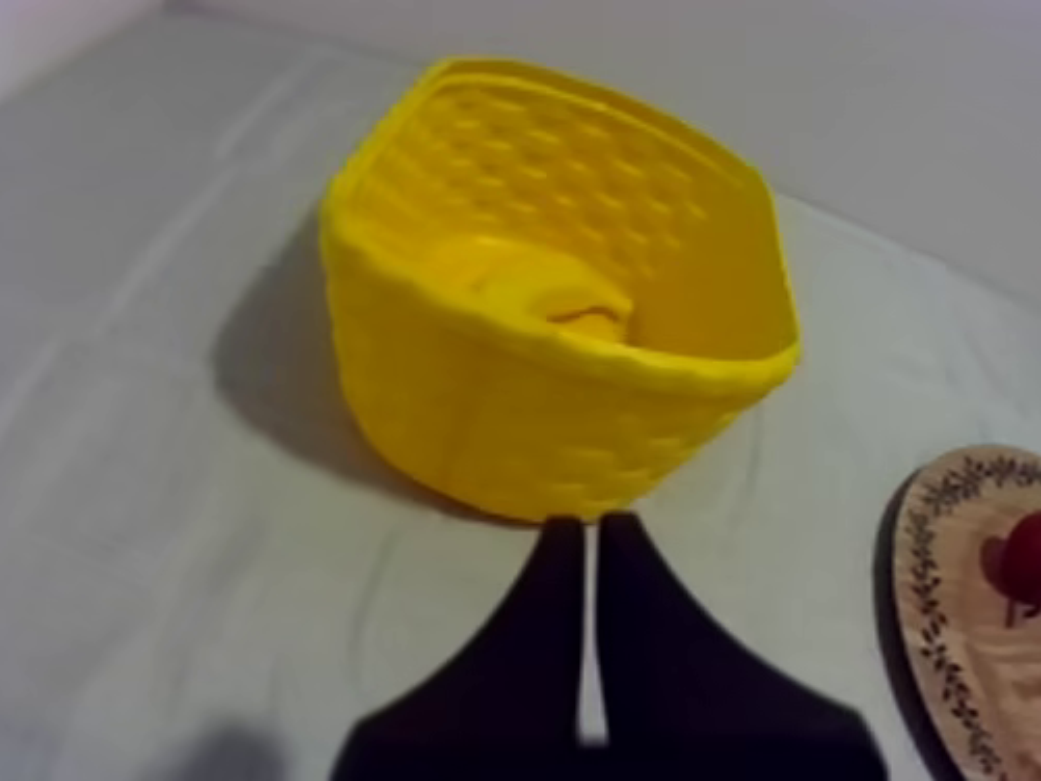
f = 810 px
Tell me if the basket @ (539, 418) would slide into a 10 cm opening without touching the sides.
Nope
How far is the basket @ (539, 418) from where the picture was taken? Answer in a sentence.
By my estimate, the basket @ (539, 418) is 28 cm from the camera.
